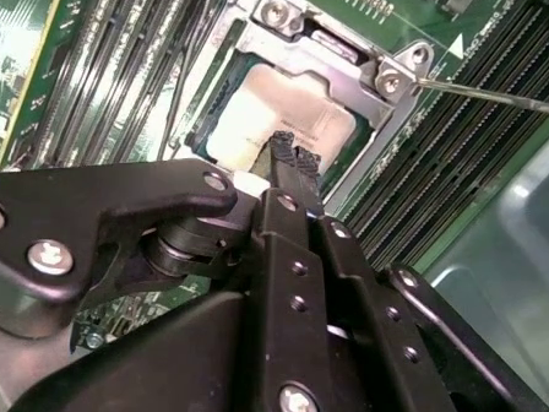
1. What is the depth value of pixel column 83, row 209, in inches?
3.2 in
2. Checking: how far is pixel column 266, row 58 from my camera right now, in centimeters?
15.9 cm
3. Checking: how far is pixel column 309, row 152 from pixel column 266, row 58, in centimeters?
3.4 cm
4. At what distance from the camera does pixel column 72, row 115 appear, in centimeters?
16.8 cm
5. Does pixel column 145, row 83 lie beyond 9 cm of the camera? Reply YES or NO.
YES
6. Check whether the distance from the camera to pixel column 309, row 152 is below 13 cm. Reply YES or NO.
NO
